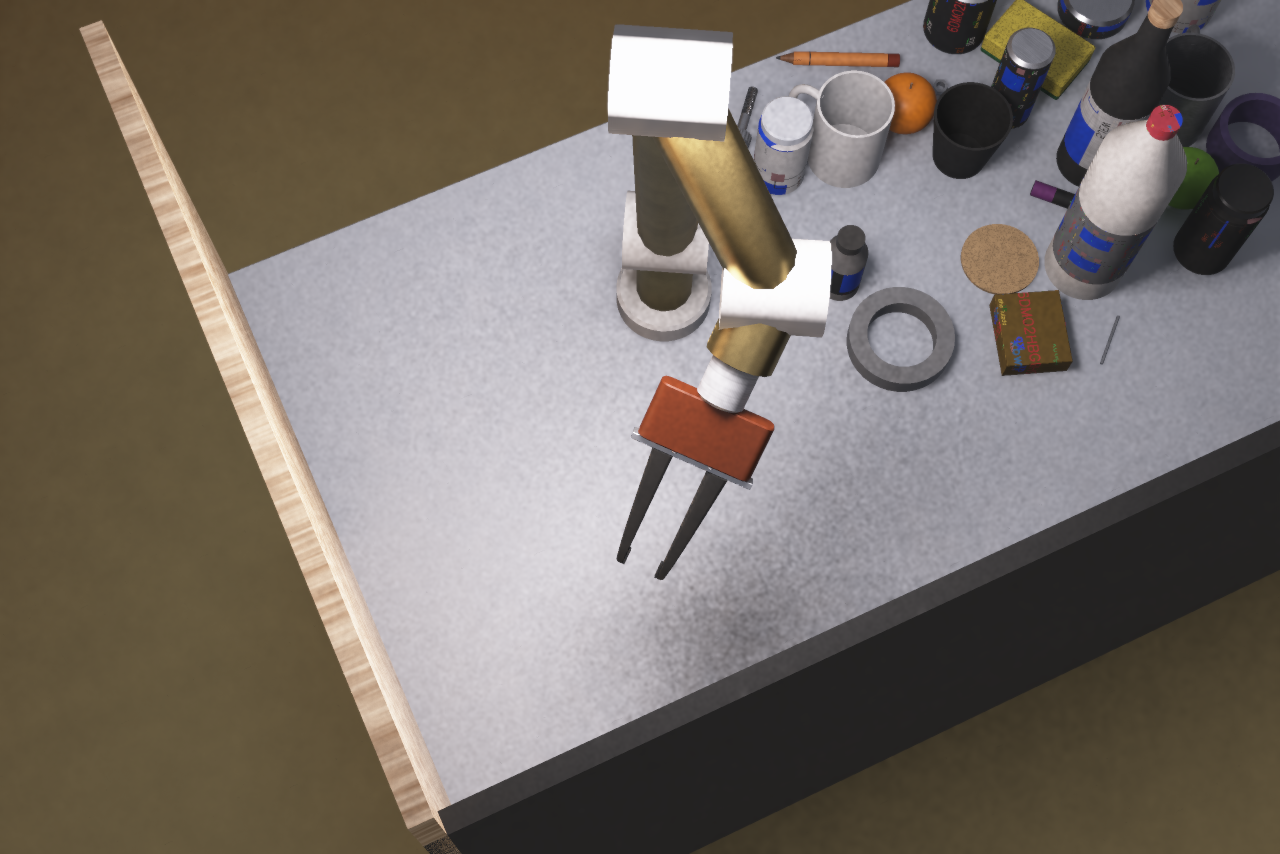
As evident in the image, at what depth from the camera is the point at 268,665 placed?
93.07 inches

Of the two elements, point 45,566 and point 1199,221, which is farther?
point 45,566

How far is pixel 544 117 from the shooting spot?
2686mm

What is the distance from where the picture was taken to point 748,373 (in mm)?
1392

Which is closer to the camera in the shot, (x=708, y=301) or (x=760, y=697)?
(x=760, y=697)

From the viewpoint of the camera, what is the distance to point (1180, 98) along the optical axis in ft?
6.047

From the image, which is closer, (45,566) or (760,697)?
(760,697)

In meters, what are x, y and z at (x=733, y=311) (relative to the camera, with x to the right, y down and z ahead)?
(0.076, -0.094, 1.366)

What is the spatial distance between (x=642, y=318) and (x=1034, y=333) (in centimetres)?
42.7

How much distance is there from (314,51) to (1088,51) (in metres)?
1.317

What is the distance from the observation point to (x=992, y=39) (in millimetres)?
1957

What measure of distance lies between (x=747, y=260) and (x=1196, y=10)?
0.903 m

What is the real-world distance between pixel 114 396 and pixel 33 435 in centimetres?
12.9

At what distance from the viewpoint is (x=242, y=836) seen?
7.478 ft

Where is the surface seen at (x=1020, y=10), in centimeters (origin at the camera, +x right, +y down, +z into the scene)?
(44.7, -49.0, 197.2)

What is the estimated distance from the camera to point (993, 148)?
1.848m

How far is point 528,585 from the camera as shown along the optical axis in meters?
1.749
